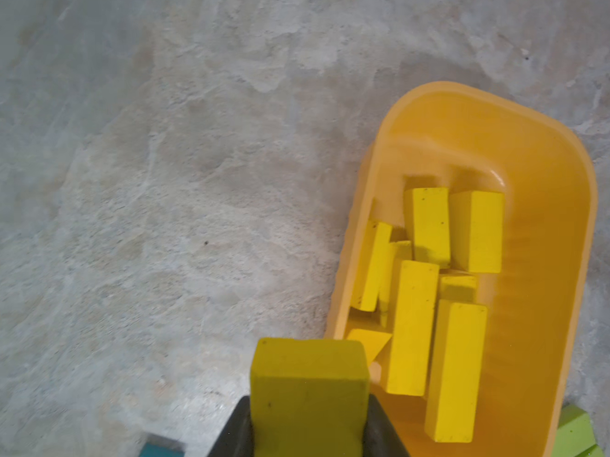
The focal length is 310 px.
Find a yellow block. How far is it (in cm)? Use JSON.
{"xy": [307, 367], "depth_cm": 7.5}
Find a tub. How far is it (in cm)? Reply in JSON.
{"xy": [551, 305], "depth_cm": 21.6}
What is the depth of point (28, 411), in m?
0.204
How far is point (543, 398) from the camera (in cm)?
20.6
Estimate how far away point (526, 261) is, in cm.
24.1
